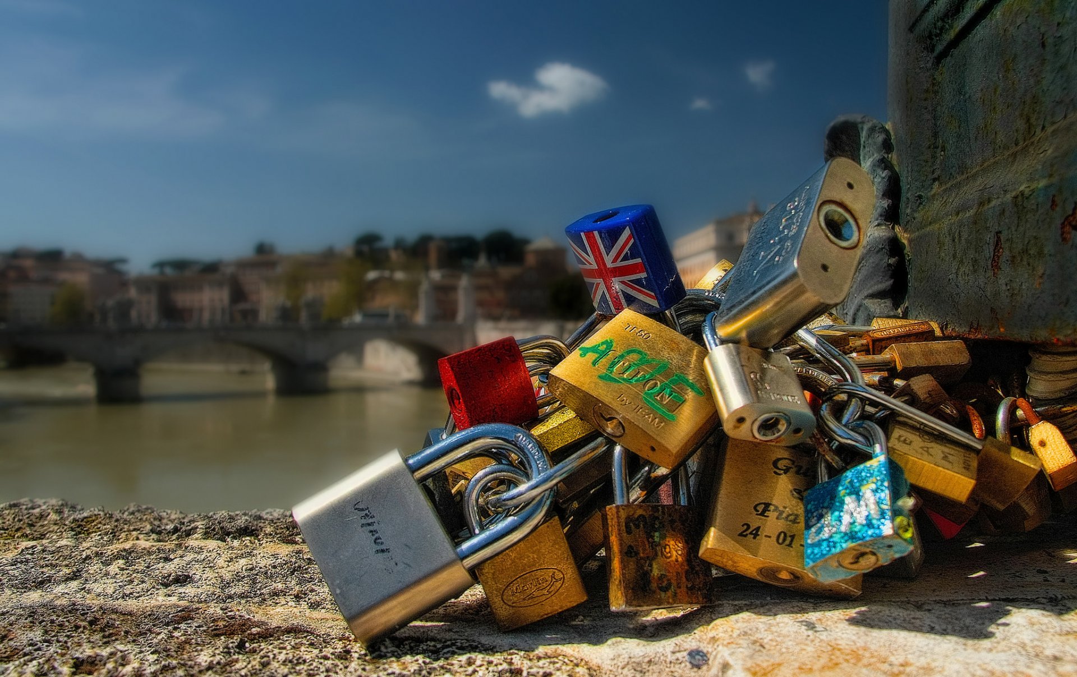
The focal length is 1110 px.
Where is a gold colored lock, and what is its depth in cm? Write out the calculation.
Pixel: (640, 388)
Edge pixels: (578, 349), (709, 431)
Size in pixels = √((709 - 578)² + (431 - 349)²) = 155 px
Actual size ≈ 5.1 cm
Depth = focal length · actual size / size in pixels = 1110 · 5.1 / 155 = 36.5 cm
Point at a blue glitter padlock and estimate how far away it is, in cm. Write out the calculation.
Pixel: (859, 515)
Edge pixels: (827, 580), (886, 437)
Size in pixels = √((886 - 827)² + (580 - 437)²) = 155 px
Actual size ≈ 4.6 cm
Depth = focal length · actual size / size in pixels = 1110 · 4.6 / 155 = 32.9 cm
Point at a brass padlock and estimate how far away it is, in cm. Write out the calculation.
Pixel: (525, 563)
Edge pixels: (484, 468), (546, 617)
Size in pixels = √((546 - 484)² + (617 - 468)²) = 161 px
Actual size ≈ 5.4 cm
Depth = focal length · actual size / size in pixels = 1110 · 5.4 / 161 = 37.2 cm
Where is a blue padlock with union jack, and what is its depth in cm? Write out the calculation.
Pixel: (626, 260)
Edge pixels: (588, 214), (666, 310)
Size in pixels = √((666 - 588)² + (310 - 214)²) = 124 px
Actual size ≈ 4.6 cm
Depth = focal length · actual size / size in pixels = 1110 · 4.6 / 124 = 41.2 cm
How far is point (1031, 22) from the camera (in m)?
0.404
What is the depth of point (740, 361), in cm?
34.6
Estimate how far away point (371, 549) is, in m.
0.352
